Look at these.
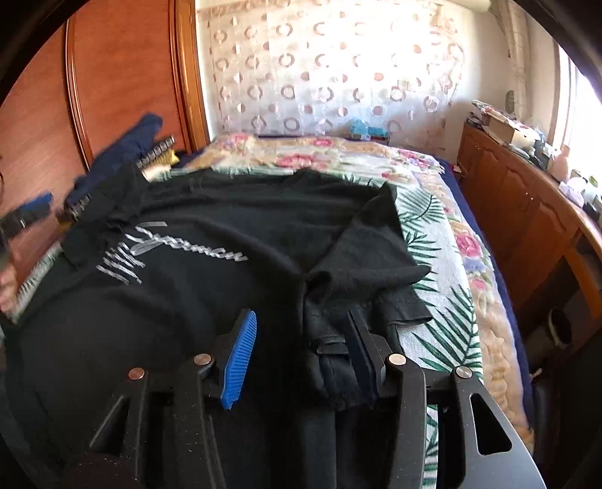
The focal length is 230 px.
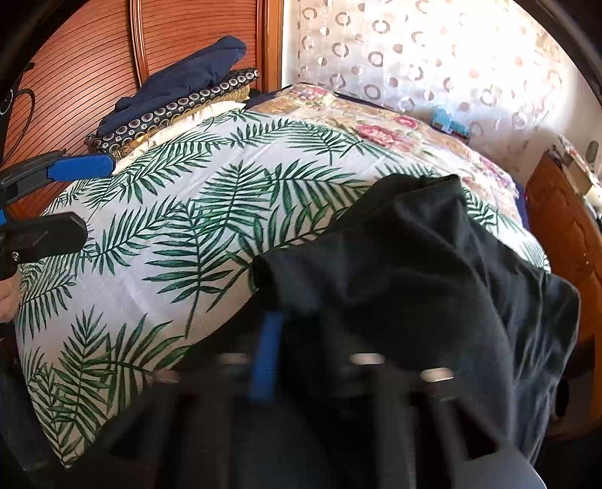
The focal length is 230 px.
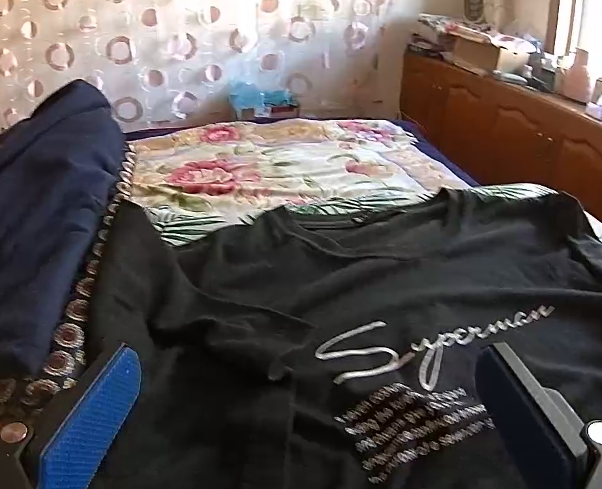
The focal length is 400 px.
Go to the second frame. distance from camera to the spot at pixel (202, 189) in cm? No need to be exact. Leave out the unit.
24

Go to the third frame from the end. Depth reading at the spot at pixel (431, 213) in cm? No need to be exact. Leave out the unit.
33

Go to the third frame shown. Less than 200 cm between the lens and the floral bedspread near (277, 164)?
Yes

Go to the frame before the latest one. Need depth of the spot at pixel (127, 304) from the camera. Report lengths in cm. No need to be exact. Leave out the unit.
16

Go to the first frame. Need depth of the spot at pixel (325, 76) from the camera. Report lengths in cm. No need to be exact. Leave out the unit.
144

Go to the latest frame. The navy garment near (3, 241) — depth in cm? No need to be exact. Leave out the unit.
20

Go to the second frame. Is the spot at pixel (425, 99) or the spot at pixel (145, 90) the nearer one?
spot at pixel (145, 90)

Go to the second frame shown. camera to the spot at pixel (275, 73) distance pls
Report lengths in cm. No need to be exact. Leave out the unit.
147

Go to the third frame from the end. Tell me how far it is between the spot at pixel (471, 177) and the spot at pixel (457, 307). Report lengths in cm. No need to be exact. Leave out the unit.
171

